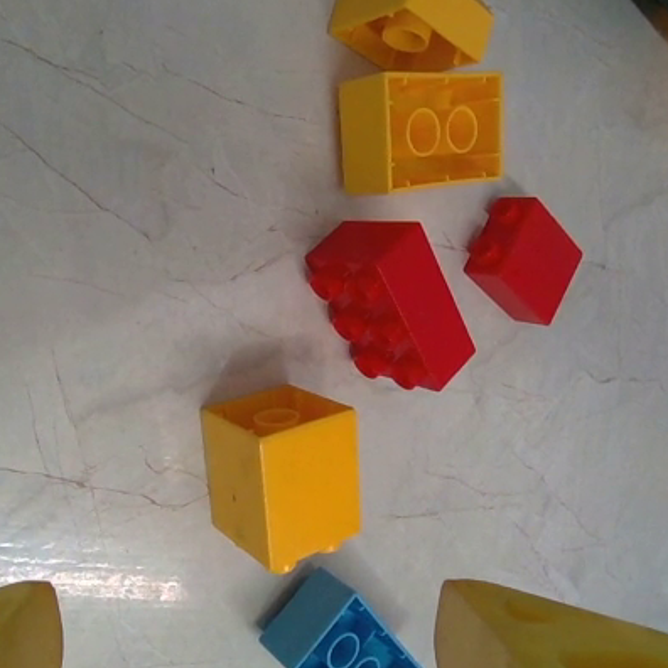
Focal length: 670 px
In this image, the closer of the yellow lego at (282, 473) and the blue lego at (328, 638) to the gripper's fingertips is the yellow lego.
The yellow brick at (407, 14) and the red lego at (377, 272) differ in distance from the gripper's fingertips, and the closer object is the red lego.
